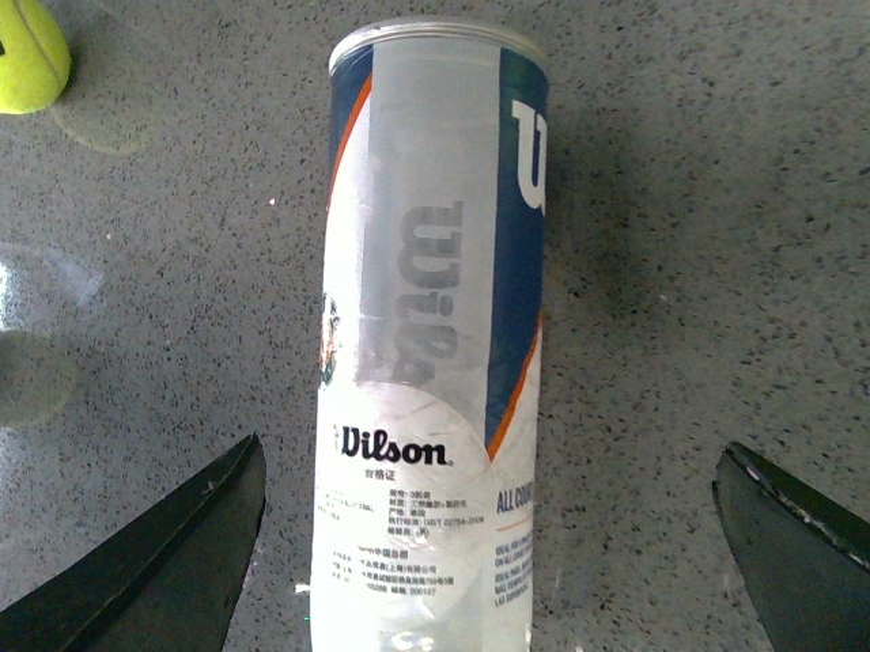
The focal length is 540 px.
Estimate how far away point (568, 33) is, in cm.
20.9
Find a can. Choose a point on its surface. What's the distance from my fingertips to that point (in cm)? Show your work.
Where the fingertips would meet: pixel (478, 454), depth ~ 10.0 cm
Can: pixel (432, 261), depth ~ 14.1 cm
Ahead = object depth - fingertip depth = 14.1 - 10.0 = 4.1 cm
Right of the fingertips ~ -0.9 cm
Down from the fingertips ~ -4.1 cm
Straight-line distance = sqrt(ahead**2 + right**2 + down**2) = sqrt(4.1**2 + (-0.9)**2 + (-4.1)**2) = 5.9 cm
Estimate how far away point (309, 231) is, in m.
0.251
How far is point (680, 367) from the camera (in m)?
0.184
